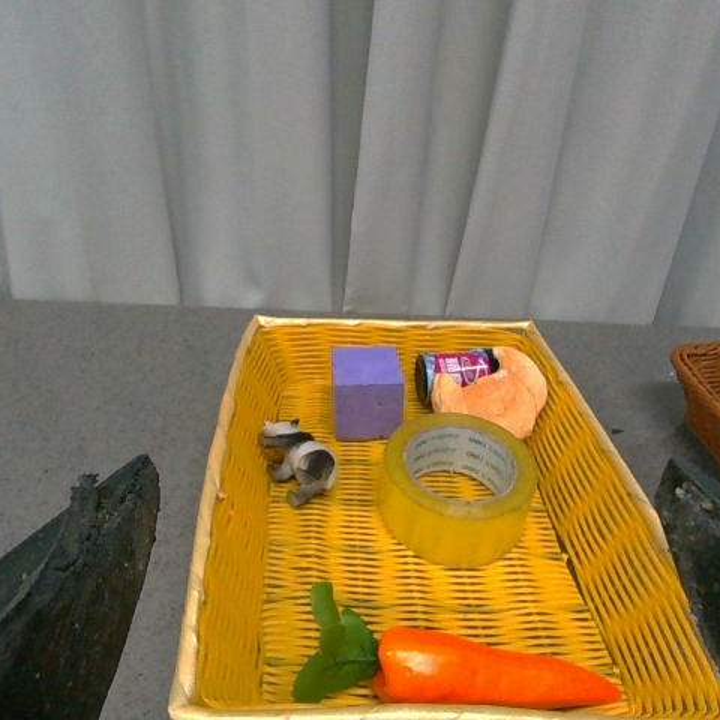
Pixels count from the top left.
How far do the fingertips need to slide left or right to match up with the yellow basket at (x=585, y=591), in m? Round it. right by 0.15 m
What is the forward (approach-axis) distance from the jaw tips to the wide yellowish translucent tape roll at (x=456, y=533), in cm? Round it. 21 cm
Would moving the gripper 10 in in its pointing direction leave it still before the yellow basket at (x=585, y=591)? no
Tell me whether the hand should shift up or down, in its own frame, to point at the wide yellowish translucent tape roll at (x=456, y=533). down
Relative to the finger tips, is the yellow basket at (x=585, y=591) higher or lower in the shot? lower
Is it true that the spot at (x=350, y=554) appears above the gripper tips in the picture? no
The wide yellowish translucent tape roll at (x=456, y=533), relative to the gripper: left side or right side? right
